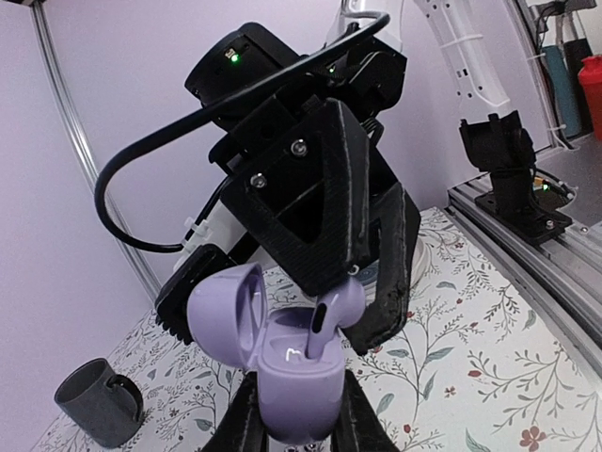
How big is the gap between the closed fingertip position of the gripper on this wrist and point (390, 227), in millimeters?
69

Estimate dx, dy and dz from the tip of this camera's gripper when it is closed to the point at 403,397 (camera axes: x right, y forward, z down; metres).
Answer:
(0.087, 0.134, 0.093)

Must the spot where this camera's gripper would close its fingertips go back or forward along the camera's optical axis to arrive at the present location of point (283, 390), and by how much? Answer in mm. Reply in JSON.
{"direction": "back", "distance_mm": 33}

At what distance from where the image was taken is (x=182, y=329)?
16.2 cm

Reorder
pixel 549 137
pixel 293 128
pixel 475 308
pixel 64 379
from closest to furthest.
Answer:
pixel 293 128 < pixel 475 308 < pixel 64 379 < pixel 549 137

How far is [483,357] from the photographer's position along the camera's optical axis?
8.80 inches

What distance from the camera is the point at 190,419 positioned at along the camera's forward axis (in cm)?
30.1

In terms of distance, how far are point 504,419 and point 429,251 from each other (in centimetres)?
28.7

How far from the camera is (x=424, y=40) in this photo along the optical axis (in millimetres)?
529

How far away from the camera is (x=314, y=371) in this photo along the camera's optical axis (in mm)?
61

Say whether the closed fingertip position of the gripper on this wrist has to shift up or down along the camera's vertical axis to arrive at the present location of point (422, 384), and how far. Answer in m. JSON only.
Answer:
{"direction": "down", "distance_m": 0.084}

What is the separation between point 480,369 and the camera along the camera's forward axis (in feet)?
0.703

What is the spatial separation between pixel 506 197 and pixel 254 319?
424 millimetres

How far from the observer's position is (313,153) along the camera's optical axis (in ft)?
0.410

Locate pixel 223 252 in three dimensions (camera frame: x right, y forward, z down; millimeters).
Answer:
(-41, 173, 17)

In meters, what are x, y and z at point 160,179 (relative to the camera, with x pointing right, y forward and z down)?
(-0.312, 0.676, -0.096)

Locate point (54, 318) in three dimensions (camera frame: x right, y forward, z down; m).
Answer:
(-0.463, 0.467, 0.183)

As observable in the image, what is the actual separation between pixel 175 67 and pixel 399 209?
2.103 ft

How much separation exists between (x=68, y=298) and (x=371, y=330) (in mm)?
655

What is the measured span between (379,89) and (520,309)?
0.236m

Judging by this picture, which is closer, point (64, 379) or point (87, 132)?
point (64, 379)

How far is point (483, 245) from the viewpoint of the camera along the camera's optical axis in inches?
15.25

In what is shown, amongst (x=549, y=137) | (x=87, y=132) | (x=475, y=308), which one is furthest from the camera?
(x=87, y=132)

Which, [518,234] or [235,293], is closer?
[235,293]

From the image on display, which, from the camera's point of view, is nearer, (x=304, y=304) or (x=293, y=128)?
(x=293, y=128)

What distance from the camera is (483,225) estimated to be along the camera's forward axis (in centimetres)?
44.1

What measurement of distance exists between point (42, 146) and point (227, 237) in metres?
0.685
